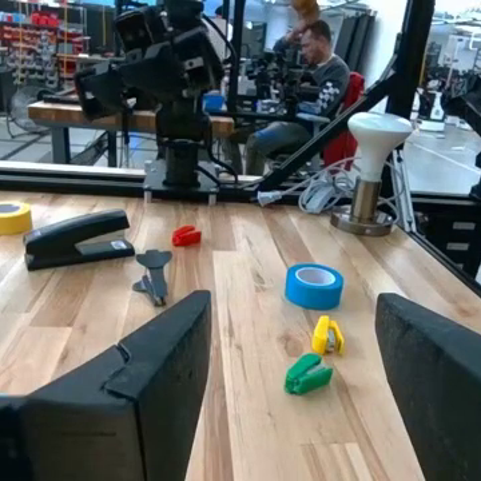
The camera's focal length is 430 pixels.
**If a crop box centered on the stapler @ (54, 247) were slid until it was centered on the blue tape roll @ (314, 281), would it slide right or left?
A) left
B) right**
B) right

**If I tell someone standing where the camera is to look left of the stapler @ (54, 247) to find the blue tape roll @ (314, 281), is that correct advice?
A) yes
B) no**
B) no

